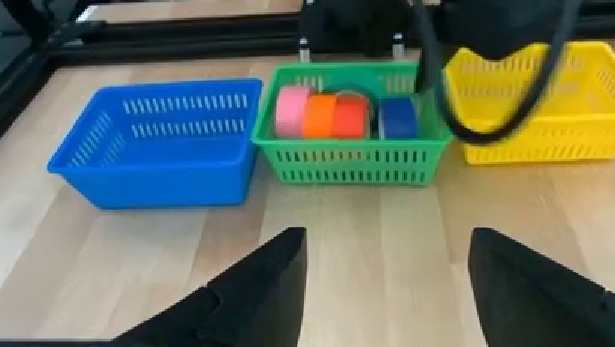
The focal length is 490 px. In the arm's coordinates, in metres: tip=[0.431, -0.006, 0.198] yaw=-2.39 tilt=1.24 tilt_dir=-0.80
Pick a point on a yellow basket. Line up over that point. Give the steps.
Yellow basket: at (599, 92)
Going straight down, the gripper lands: below the image
Error right in the image ≈ 0.217 m
Error up in the image ≈ 0.313 m
Image right, in the arm's axes = (cos(yaw), sin(yaw)) = (cos(-2.39), sin(-2.39)) = (-0.731, -0.683)
Image up, in the arm's axes = (-sin(yaw), cos(yaw)) = (0.683, -0.731)
Move = error right · image right + error up · image up = 0.217 · (-0.731, -0.683) + 0.313 · (0.683, -0.731) = (0.055, -0.377) m
Goal = tip + move = (0.431, -0.006) + (0.055, -0.377) = (0.486, -0.383) m
Length of the move = √(0.055² + (-0.377)²) = 0.381 m
Lined up before moving (within 0.02 m)? 0.381 ≥ 0.02, so no
